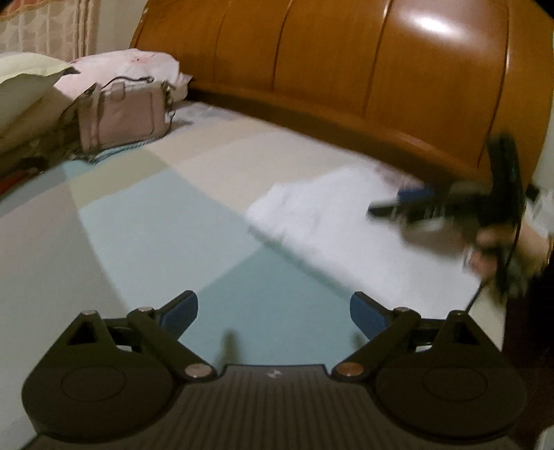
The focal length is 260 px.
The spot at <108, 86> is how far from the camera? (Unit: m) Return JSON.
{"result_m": 0.421}
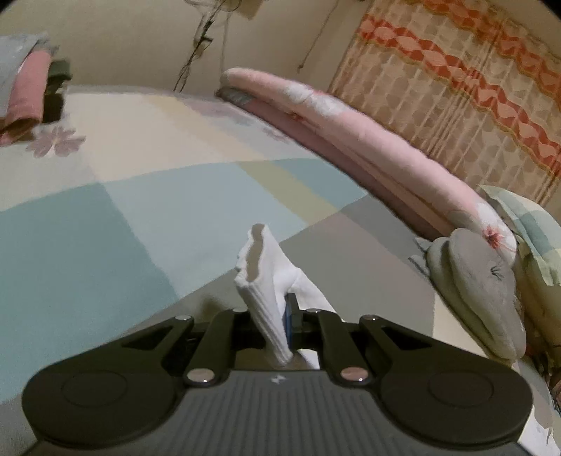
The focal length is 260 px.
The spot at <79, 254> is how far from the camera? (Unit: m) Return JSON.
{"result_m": 0.168}
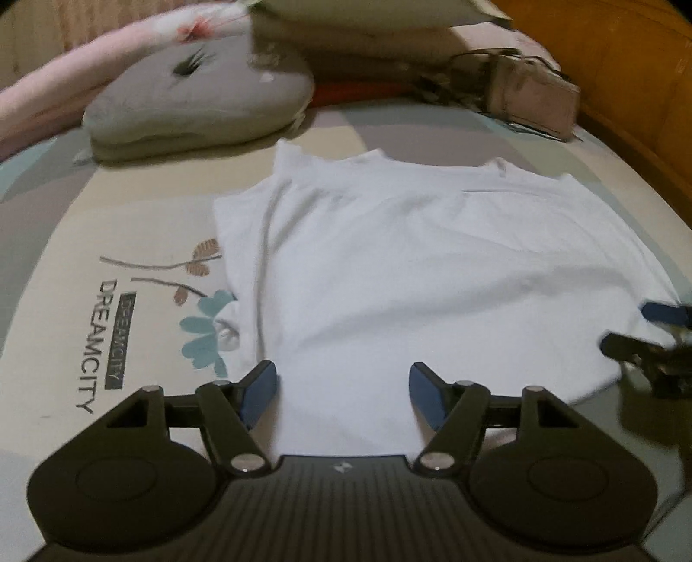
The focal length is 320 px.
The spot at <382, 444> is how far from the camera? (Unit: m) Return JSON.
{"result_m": 0.148}
